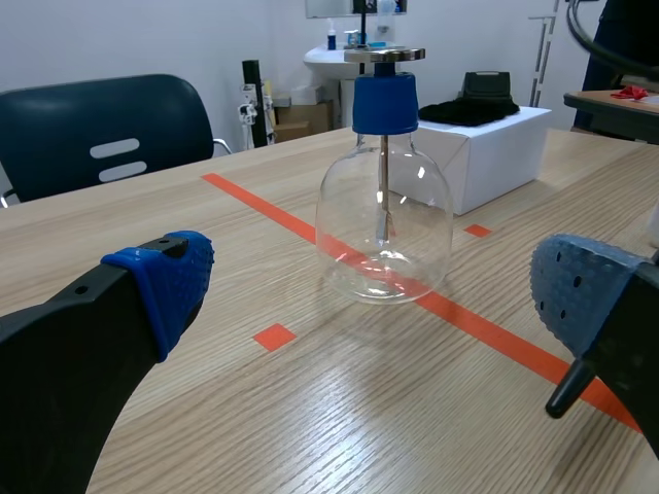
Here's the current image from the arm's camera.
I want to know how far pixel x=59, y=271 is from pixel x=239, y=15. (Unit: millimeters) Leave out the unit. 2181
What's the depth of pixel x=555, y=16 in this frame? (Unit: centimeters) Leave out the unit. 217.7
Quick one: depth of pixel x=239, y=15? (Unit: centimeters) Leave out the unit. 208.6
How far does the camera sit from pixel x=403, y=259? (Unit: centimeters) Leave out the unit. 24.6
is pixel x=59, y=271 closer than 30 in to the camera Yes.
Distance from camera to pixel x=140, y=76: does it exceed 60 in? No.
